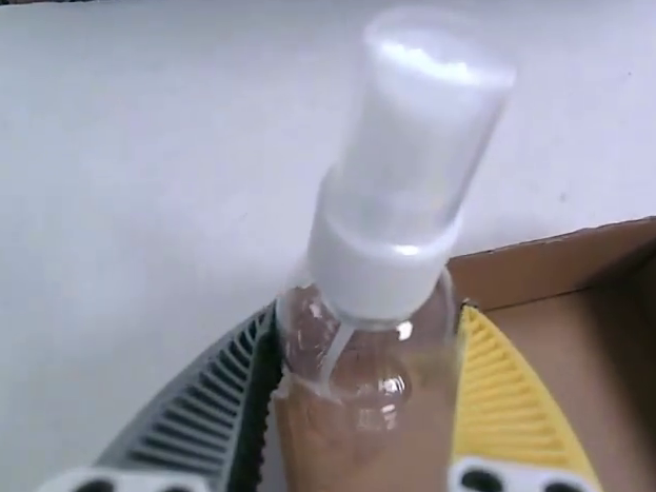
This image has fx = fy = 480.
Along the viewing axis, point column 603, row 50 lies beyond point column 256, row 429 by 193 millimetres.
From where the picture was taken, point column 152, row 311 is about 212 millimetres away.
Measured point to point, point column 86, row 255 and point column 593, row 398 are 228 millimetres apart.
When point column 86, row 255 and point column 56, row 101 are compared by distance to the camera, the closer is point column 86, row 255.
